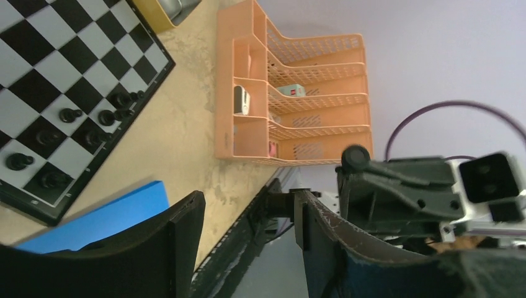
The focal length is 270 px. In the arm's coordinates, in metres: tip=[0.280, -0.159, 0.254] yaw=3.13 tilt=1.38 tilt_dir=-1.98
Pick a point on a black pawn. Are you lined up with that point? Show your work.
Black pawn: at (18, 161)
Spot straight below the gripper: (35, 209)
Offset right in the picture: about -0.023 m
Offset up in the picture: about 0.040 m
Picture right, in the arm's axes = (cos(yaw), sin(yaw)) = (cos(3.13), sin(3.13)) = (-1.000, 0.012)
Picture up, in the arm's axes = (-sin(yaw), cos(yaw)) = (-0.012, -1.000)
Move = offset right * picture right + offset up * picture up = -0.023 * (-1.000, 0.012) + 0.040 * (-0.012, -1.000) = (0.023, -0.040) m
New position = tip + move = (0.280, -0.159) + (0.023, -0.040) = (0.303, -0.199) m
Distance to move = sqrt(0.023^2 + (-0.040)^2) = 0.046 m
Lined up (within 0.02 m)? 0.046 >= 0.02, so no
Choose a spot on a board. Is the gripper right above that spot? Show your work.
Board: at (86, 61)
Spot straight below the gripper: (35, 209)
Offset right in the picture: about 0.008 m
Offset up in the picture: about 0.163 m
Picture right, in the arm's axes = (cos(yaw), sin(yaw)) = (cos(3.13), sin(3.13)) = (-1.000, 0.012)
Picture up, in the arm's axes = (-sin(yaw), cos(yaw)) = (-0.012, -1.000)
Move = offset right * picture right + offset up * picture up = 0.008 * (-1.000, 0.012) + 0.163 * (-0.012, -1.000) = (-0.010, -0.163) m
New position = tip + move = (0.280, -0.159) + (-0.010, -0.163) = (0.270, -0.322) m
Distance to move = sqrt((-0.010)^2 + (-0.163)^2) = 0.163 m
Lined up (within 0.02 m)? 0.163 >= 0.02, so no
